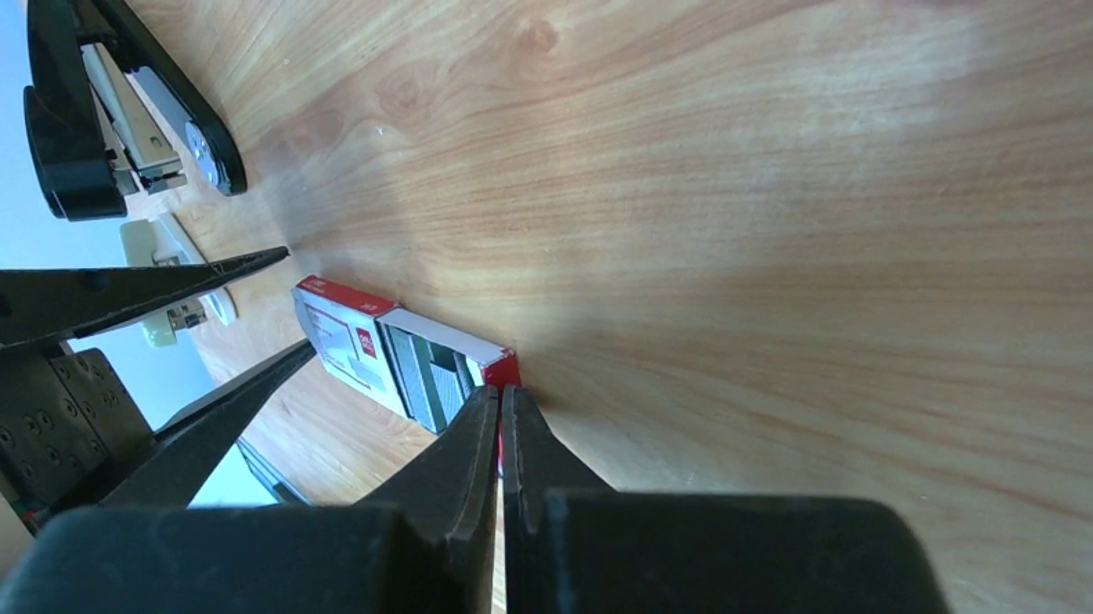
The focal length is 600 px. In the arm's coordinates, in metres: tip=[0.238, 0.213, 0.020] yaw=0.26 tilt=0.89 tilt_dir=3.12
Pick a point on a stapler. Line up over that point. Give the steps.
Stapler: pixel (104, 155)
Spot straight below the gripper: (510, 380)
Offset right in the image ≈ -0.183 m
Offset up in the image ≈ 0.021 m
Image right, in the arm's axes = (cos(yaw), sin(yaw)) = (cos(0.26), sin(0.26)) = (0.966, 0.257)
Image up, in the arm's axes = (-sin(yaw), cos(yaw)) = (-0.257, 0.966)
Move = offset right × image right + offset up × image up = -0.183 × (0.966, 0.257) + 0.021 × (-0.257, 0.966) = (-0.182, -0.027) m
Target = tip + move = (0.238, 0.213) + (-0.182, -0.027) = (0.056, 0.186) m
Distance to move = √((-0.182)² + (-0.027)²) = 0.184 m
Lined up before the move (within 0.02 m)? 0.184 ≥ 0.02, so no
